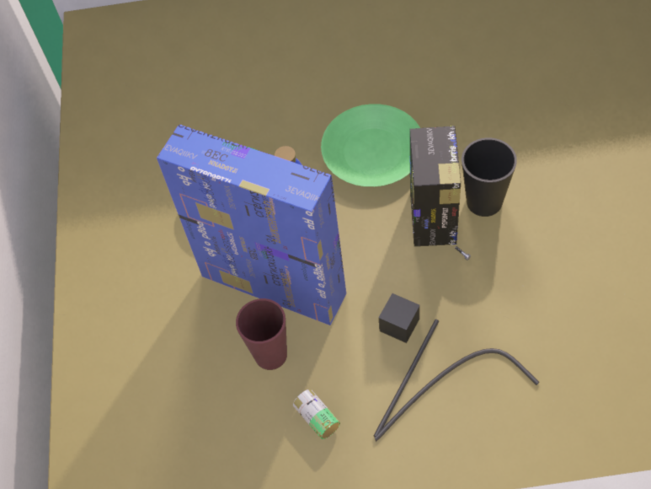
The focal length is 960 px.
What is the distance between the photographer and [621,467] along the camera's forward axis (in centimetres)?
123.2

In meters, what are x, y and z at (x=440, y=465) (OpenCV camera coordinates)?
(0.151, 0.289, 1.252)

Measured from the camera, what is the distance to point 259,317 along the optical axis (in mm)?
1311

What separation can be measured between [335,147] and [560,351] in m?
0.476

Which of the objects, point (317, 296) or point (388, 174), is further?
point (388, 174)

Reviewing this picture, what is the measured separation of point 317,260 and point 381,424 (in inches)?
9.64

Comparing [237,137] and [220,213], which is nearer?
[220,213]

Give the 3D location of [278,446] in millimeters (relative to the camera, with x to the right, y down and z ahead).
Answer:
(-63, 270, 1283)

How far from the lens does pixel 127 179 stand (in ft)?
5.042

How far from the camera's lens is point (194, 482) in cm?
126.6

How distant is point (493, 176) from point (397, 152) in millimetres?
164

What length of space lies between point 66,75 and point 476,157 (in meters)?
0.737

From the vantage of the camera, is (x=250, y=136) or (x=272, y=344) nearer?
(x=272, y=344)

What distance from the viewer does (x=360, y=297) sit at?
139.1 cm

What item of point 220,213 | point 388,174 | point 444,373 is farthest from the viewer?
point 388,174

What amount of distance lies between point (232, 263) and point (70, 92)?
51.8cm

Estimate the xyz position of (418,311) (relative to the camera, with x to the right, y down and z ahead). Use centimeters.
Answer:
(13.1, 9.4, 134.0)

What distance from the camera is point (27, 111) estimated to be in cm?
169.4

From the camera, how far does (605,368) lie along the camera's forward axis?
1304mm

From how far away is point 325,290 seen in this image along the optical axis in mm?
1285

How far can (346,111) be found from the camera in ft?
5.065

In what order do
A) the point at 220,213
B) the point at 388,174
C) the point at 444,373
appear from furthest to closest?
the point at 388,174 > the point at 444,373 > the point at 220,213

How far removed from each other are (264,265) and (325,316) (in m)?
0.121
